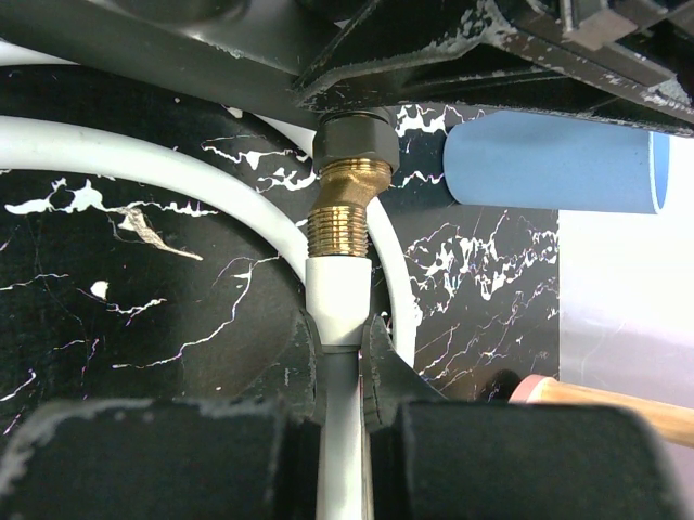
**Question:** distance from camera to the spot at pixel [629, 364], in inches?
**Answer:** 19 in.

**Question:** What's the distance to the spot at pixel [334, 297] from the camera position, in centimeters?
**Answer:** 13 cm.

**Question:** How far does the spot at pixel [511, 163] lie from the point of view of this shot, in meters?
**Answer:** 0.27 m.

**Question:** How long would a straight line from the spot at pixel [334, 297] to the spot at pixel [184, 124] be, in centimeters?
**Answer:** 9 cm.

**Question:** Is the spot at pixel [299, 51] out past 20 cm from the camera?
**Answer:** No.

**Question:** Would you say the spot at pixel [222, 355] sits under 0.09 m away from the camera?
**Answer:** No.

